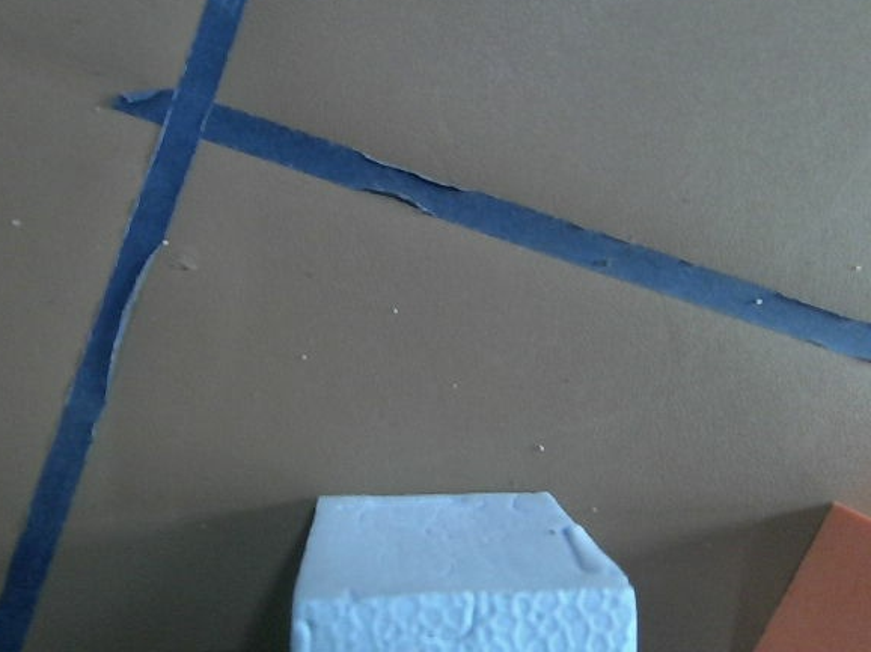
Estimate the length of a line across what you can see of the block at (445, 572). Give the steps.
Physical span ≈ 5.9 cm
Opposite edges: (300, 572), (620, 572)
Apparent span = 620 − 300 = 320 px
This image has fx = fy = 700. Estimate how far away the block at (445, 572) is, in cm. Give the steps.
Depth = focal length × physical span ÷ apparent span = 700 × 5.9 ÷ 320 = 12.9 cm
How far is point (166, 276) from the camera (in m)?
0.177
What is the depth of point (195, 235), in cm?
17.7
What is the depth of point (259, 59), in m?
0.177
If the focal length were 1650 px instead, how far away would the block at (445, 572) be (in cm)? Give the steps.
Depth = focal length × physical span ÷ apparent span = 1650 × 5.9 ÷ 320 = 30.4 cm
